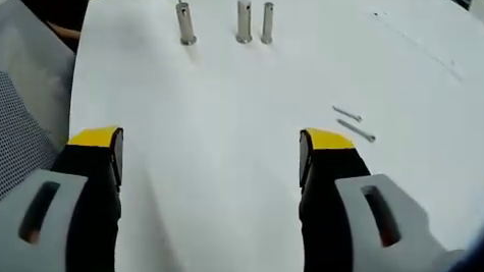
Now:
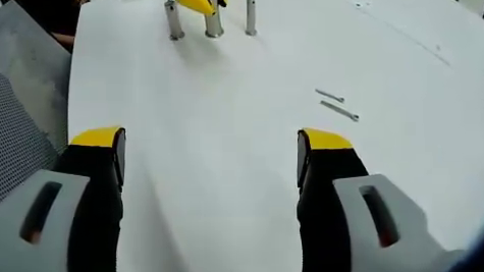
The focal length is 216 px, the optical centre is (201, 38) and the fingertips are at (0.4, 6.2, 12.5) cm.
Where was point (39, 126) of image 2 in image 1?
[41, 125]
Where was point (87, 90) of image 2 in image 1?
[90, 90]
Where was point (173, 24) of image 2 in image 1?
[185, 29]
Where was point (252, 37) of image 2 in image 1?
[266, 44]
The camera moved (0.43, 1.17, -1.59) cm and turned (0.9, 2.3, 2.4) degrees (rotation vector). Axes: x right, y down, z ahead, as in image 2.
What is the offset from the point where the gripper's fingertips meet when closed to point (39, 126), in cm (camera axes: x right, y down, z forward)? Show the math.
Same point in image 1: (41, 125)
Lens distortion: too large to triangulate
Depth by eye ≈ 20.7 cm
Right of the camera ≈ -21.5 cm
Down from the camera ≈ 11.8 cm
From the fingertips = (right, down, depth) - fingertips = (-21.5, 11.8, 20.7) - (0.4, 6.2, 12.5) = (-21.9, 5.6, 8.2) cm
Between the fingers? no
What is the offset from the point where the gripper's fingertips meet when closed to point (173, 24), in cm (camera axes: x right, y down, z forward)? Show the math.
Same point in image 1: (185, 29)
Lens distortion: small
Corrected for the turn = (185, 29) rotated by (-0.9, -2.3, -2.4) degrees = (176, 33)
Shift in y = 33 - 24 = 9 px, too small to triangulate
Depth by eye ≈ 34.7 cm
Right of the camera = (x - centre x) · depth / focal length = (173 - 201) · 34.7 / 216 = -4.5 cm
Down from the camera = (y - centre y) · depth / focal length = (24 - 38) · 34.7 / 216 = -2.2 cm
From the fingertips = (right, down, depth) - fingertips = (-4.5, -2.2, 34.7) - (0.4, 6.2, 12.5) = (-4.9, -8.4, 22.2) cm
Between the fingers? no
